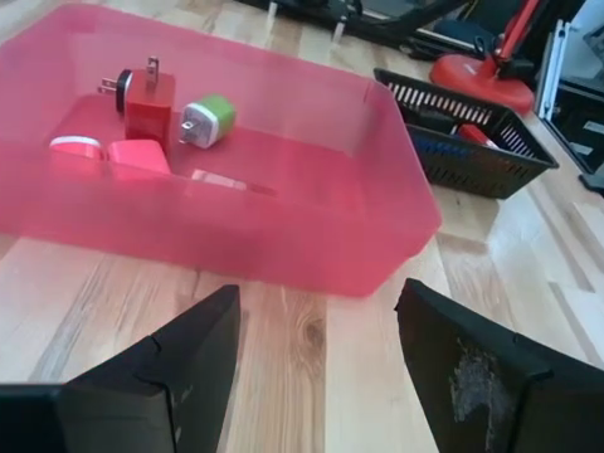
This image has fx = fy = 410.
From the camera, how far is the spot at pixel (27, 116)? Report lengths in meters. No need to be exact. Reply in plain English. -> The camera is separated from the spot at pixel (27, 116) by 0.26 m.
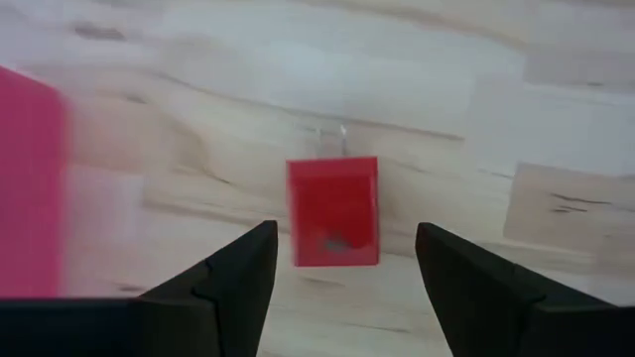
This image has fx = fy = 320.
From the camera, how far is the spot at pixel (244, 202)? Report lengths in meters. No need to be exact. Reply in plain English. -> The camera is separated from the spot at pixel (244, 202) by 0.20 m.
